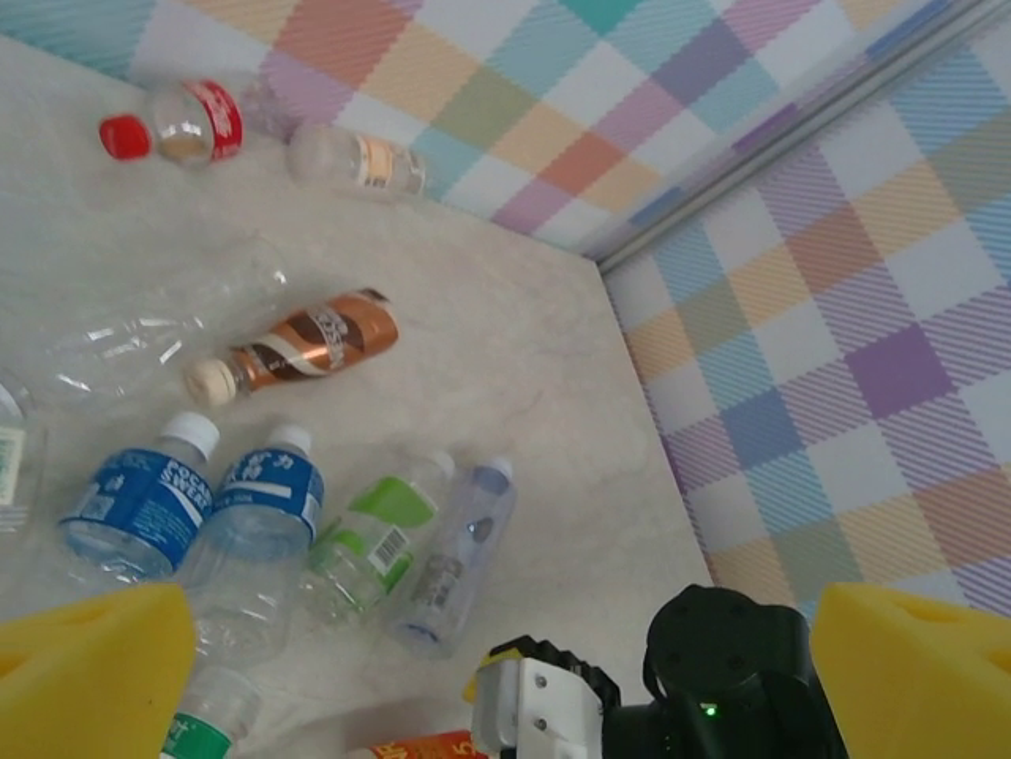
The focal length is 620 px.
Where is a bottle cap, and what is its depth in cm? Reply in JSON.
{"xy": [124, 135], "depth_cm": 43.3}
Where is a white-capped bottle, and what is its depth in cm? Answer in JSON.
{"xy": [244, 565], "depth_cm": 33.2}
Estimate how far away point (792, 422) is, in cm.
80.1
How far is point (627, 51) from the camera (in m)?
0.634
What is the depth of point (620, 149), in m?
0.774
